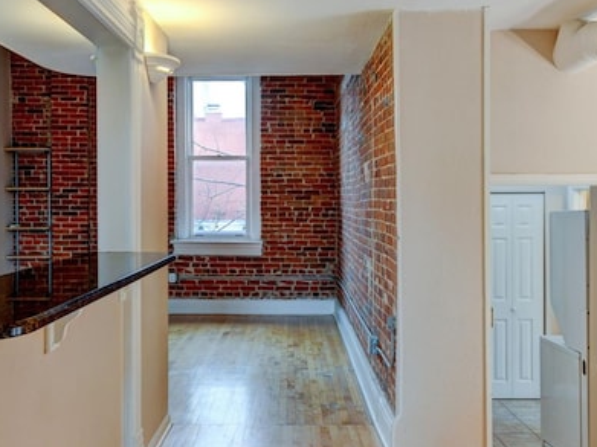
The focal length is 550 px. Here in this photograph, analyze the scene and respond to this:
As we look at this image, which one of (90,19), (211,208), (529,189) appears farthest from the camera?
(211,208)

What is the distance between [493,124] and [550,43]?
564 millimetres

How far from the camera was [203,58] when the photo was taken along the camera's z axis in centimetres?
375

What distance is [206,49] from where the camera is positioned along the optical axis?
3535 millimetres

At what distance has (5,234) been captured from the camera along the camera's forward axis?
604 centimetres

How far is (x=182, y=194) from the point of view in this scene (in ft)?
22.1

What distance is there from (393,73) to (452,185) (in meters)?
0.67

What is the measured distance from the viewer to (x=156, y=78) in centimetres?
298

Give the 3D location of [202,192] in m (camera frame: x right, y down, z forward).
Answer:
(-1.19, -0.38, 6.83)

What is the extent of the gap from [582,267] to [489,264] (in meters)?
1.18

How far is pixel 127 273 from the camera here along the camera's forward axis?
5.70 ft

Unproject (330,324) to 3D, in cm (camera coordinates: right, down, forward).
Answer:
(36, 115, 630)

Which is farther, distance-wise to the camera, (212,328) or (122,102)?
(212,328)

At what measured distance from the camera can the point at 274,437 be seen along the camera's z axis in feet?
10.5

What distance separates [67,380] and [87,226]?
4599 millimetres

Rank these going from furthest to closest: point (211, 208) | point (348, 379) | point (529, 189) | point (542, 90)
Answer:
point (211, 208)
point (529, 189)
point (348, 379)
point (542, 90)

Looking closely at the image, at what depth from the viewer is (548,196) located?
18.2 feet

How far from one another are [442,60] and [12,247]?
5.24 m

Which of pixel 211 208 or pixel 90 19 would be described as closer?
pixel 90 19

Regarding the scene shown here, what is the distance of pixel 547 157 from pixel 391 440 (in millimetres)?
1849

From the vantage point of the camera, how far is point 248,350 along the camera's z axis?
5180 mm

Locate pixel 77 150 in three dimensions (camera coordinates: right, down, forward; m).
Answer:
(-2.51, -0.83, 6.22)

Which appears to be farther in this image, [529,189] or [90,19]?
[529,189]
